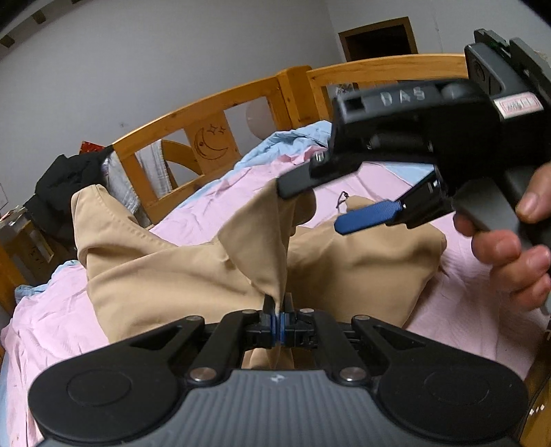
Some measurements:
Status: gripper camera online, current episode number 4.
From this vantage point, how far off is point (262, 179)?
Answer: 0.570 meters
What distance separates the tan trousers near (193, 274) from the camera?
Answer: 0.162 meters
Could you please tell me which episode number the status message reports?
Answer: The status message reports episode number 4.
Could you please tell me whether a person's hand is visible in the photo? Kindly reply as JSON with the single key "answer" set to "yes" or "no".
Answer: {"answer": "yes"}
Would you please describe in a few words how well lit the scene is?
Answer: Fairly well lit indoors
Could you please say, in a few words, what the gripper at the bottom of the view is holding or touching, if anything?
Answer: Tan fabric
Check the photo: how much farther is point (89, 318) than point (334, 174)?
Answer: 0.206 meters
